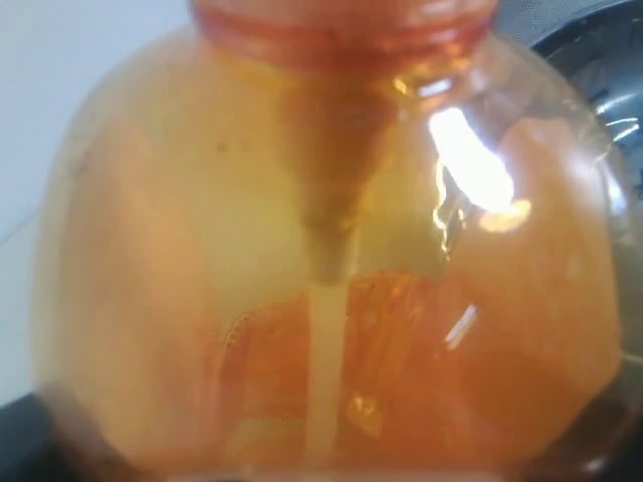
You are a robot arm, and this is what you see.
1. How far from the camera would you say the point at column 50, row 121 is (metres)? Roughly is fine. Just the number.
0.36
2. Depth to the point at column 139, row 30, please. (in metres) Roughly is fine. Just the number.
0.35
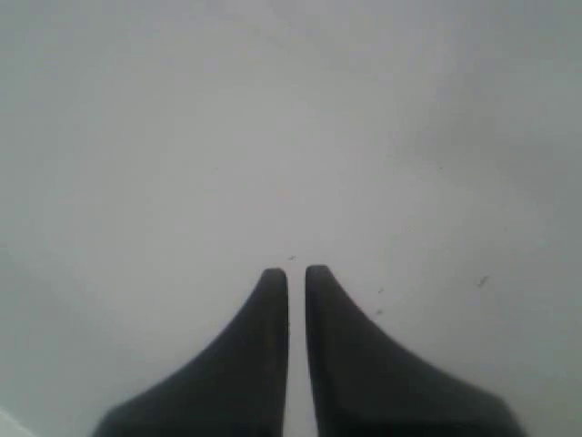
3. How far from the camera would you say the point at column 205, row 240 is (metres)? Roughly is fine. Just the number.
0.64
4. Depth to the point at column 513, row 300, please. (in metres) Roughly is fine. Just the number.
0.57
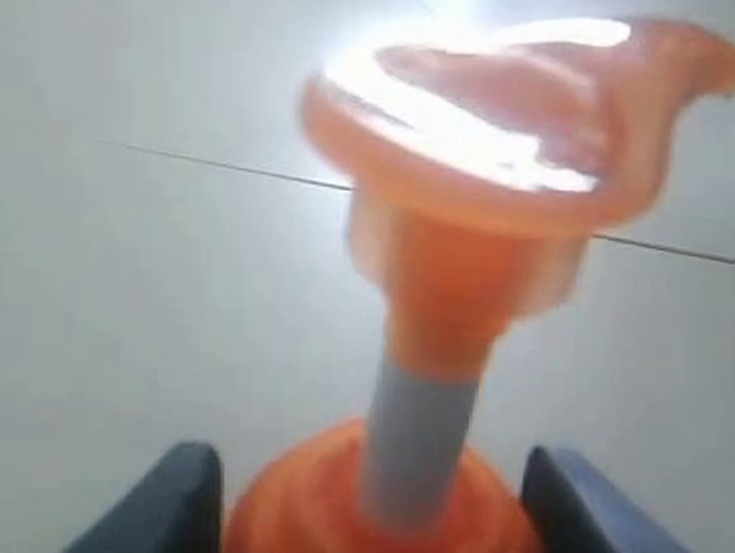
5. How far from the camera would you say the point at column 31, row 213 is (metres)? Roughly is fine. Just the number.
0.55
6. Depth to the point at column 5, row 357, please. (in metres) Roughly is fine. Just the number.
0.45
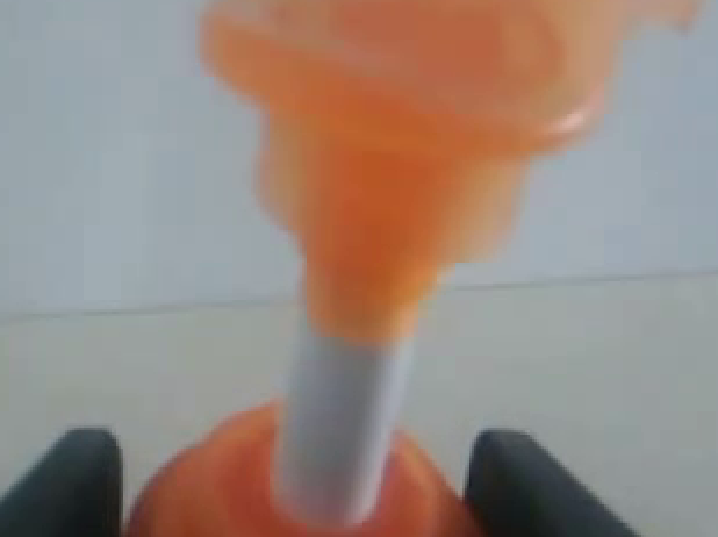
7. How far from the camera would you say the point at column 105, row 117 is (metres)? Roughly is fine. Just the number.
0.45
8. Depth to the point at column 170, row 347, please. (in metres) Roughly is fine. Just the number.
0.51
